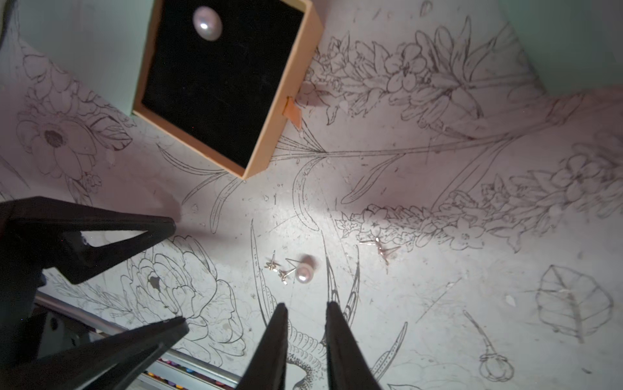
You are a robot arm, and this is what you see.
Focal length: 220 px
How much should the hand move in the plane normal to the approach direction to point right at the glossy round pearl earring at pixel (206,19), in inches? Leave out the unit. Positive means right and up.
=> (-2.1, 4.4)
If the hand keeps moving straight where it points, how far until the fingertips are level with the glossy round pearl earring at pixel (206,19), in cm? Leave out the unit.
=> 7.5
